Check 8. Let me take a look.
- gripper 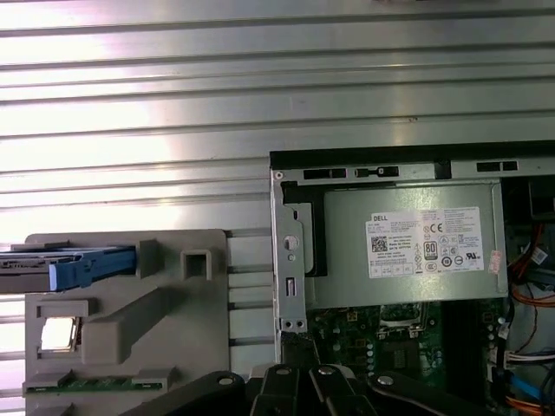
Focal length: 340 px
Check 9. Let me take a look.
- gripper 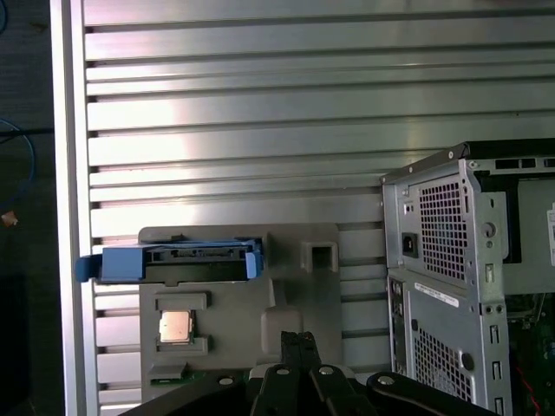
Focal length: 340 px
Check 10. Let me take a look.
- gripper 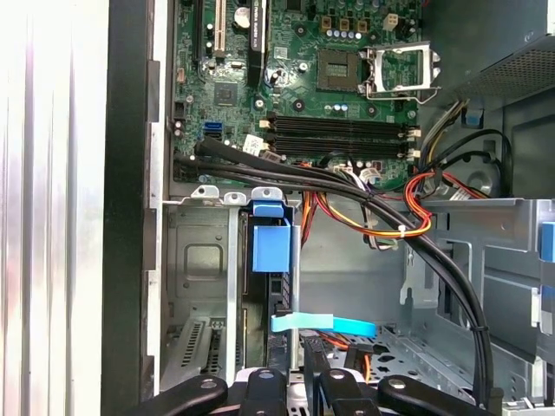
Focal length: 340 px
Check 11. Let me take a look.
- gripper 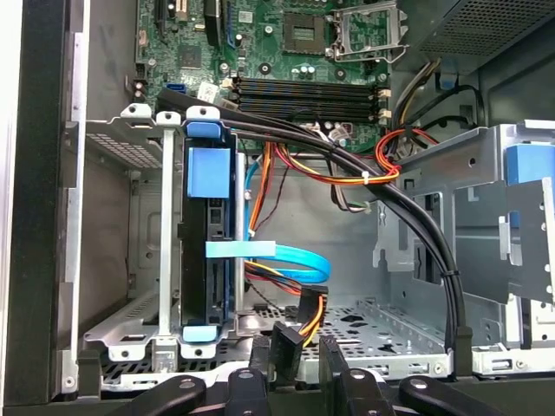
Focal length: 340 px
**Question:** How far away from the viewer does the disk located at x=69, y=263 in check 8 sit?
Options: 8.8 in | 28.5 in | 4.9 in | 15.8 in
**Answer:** 8.8 in

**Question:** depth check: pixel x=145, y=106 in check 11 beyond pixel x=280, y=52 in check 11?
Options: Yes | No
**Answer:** No

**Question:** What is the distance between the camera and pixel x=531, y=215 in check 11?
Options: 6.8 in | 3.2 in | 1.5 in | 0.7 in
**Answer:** 6.8 in

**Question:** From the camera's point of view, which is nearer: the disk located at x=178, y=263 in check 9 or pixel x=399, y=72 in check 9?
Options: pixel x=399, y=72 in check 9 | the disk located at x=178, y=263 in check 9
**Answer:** the disk located at x=178, y=263 in check 9

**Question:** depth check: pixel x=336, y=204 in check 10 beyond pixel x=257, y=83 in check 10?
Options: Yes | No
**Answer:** Yes

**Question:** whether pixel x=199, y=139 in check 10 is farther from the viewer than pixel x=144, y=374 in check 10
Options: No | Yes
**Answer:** Yes

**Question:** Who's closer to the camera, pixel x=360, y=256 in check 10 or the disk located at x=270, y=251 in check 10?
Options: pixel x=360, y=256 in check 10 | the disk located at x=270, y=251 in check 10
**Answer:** the disk located at x=270, y=251 in check 10

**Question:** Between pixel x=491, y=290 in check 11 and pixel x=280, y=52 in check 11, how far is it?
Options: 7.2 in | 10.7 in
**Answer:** 10.7 in

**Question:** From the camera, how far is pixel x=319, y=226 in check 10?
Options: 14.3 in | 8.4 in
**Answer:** 14.3 in

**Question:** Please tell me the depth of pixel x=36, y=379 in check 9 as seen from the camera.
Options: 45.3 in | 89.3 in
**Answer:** 45.3 in

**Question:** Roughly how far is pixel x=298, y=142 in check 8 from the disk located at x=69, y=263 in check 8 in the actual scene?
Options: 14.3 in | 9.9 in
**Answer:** 9.9 in

